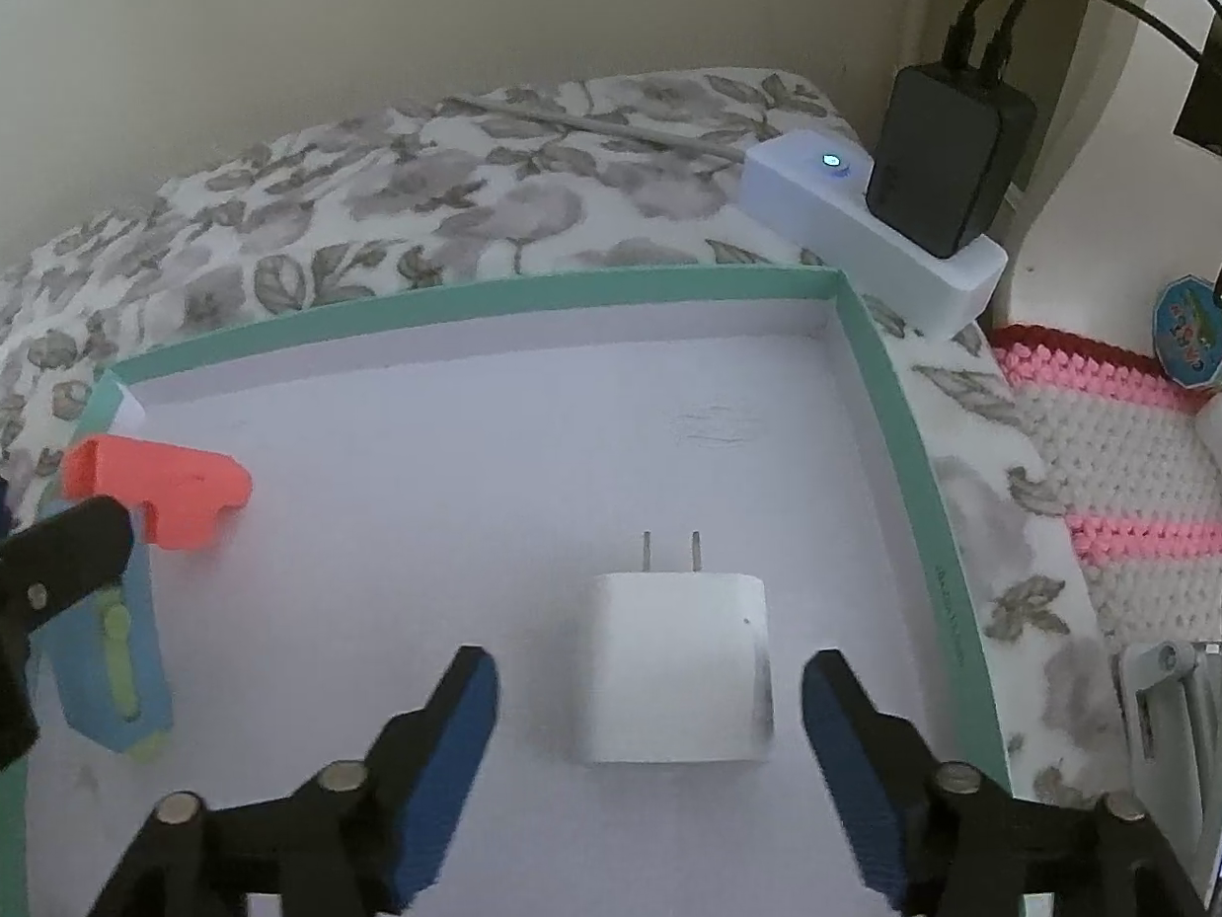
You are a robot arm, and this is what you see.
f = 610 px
The horizontal direction the tray near <905, 438> must move in the image to reach the white charger is left.
Looking at the image, the white charger is positioned relative to the tray near <905, 438> in this vertical direction: down.
